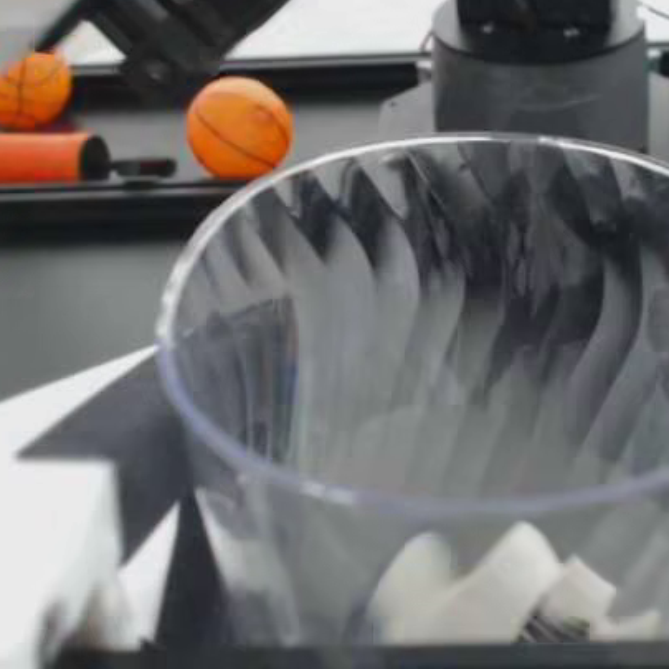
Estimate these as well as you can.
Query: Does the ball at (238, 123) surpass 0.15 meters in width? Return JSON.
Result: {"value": false}
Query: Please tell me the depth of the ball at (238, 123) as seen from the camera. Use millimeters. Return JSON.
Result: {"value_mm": 622}
